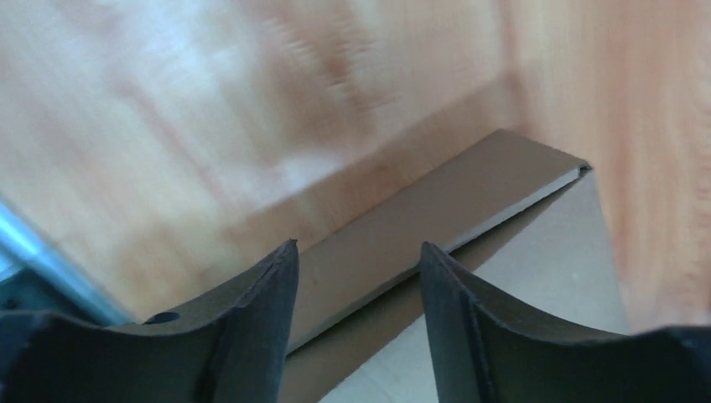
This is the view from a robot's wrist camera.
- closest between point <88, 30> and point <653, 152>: point <88, 30>
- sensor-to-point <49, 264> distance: 181 millimetres
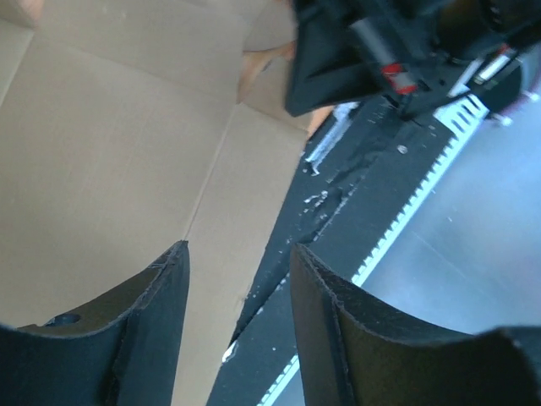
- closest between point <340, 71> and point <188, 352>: point <340, 71>
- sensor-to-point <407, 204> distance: 376 millimetres
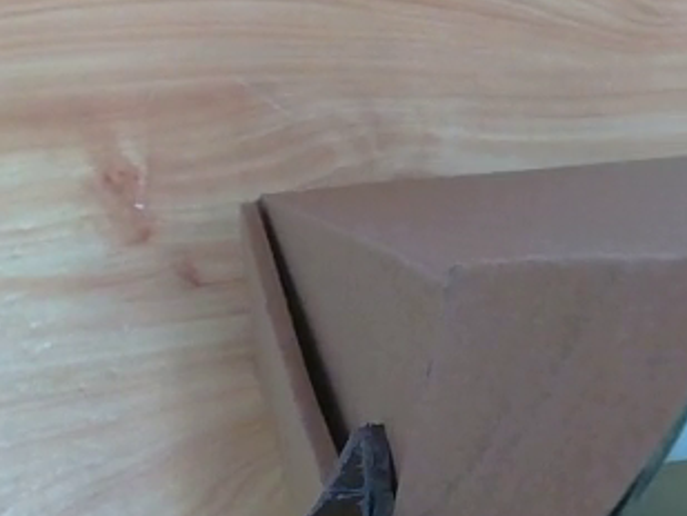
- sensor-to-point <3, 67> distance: 305 millimetres
